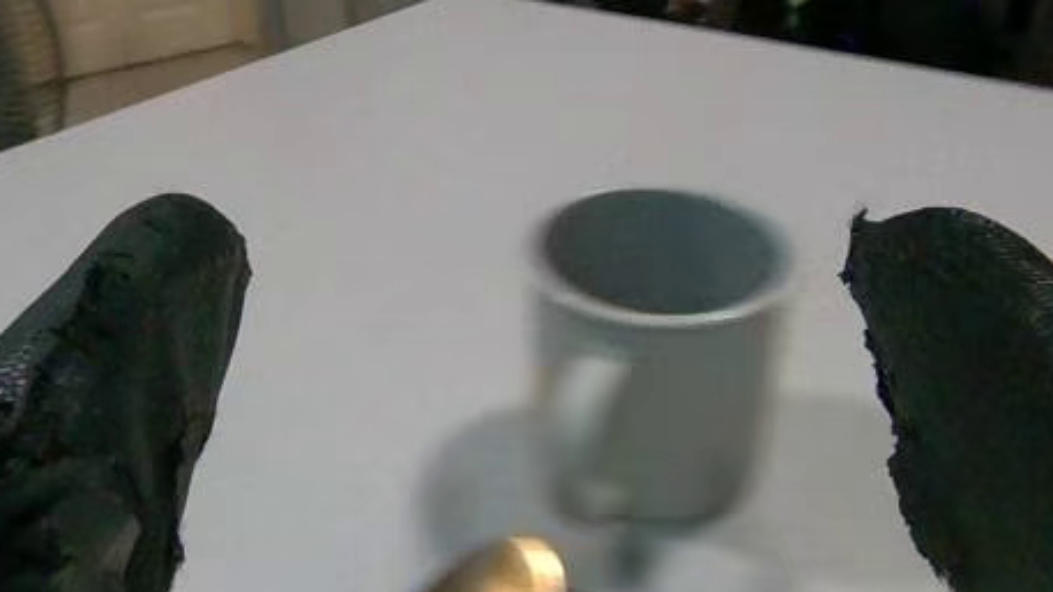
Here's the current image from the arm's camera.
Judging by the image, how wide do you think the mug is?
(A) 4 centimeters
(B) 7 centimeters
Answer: (B) 7 centimeters
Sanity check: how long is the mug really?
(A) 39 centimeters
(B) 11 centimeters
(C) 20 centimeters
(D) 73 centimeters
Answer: (B) 11 centimeters
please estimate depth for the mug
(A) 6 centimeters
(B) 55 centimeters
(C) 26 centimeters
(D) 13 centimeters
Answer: (C) 26 centimeters
